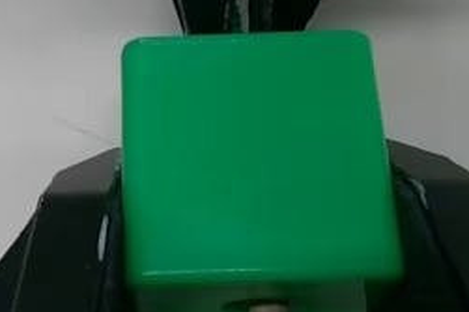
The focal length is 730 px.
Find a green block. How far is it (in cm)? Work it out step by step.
Location: (256, 184)
Edge pixels: (124, 188), (389, 179)
Apparent span = √((389 − 124)² + (188 − 179)²) = 265 px
Physical span ≈ 2.7 cm
Depth = focal length × physical span ÷ apparent span = 730 × 2.7 ÷ 265 = 7.4 cm
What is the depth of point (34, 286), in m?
0.065
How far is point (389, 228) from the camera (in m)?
0.072
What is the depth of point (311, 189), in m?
0.074
